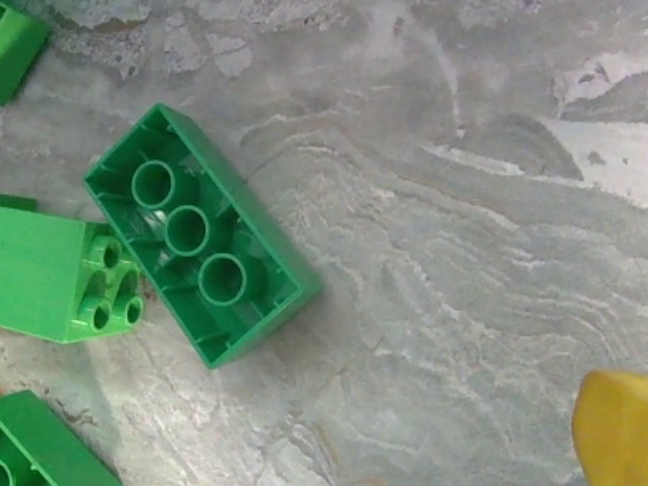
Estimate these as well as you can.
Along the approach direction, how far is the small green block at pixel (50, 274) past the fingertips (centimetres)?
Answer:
6.6cm.
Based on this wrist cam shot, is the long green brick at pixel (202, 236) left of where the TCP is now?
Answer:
Yes.
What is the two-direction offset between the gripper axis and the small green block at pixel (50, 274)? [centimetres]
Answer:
Left by 5.8cm, then down by 2.2cm.
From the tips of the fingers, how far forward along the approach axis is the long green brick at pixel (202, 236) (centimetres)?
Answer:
7.7cm.
